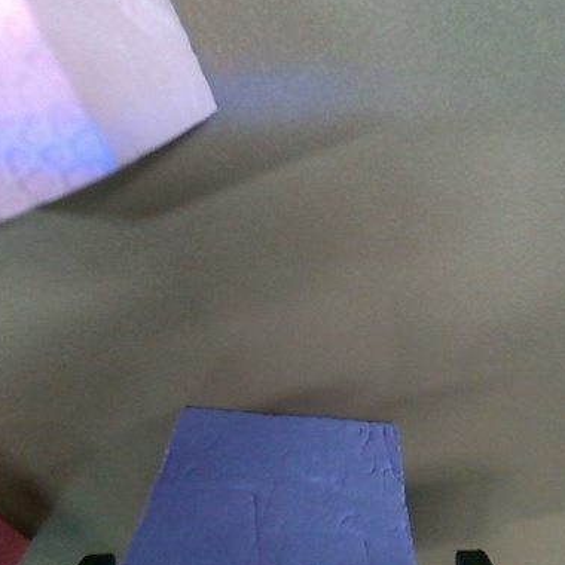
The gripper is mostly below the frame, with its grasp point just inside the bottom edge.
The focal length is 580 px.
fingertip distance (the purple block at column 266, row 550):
5.2cm
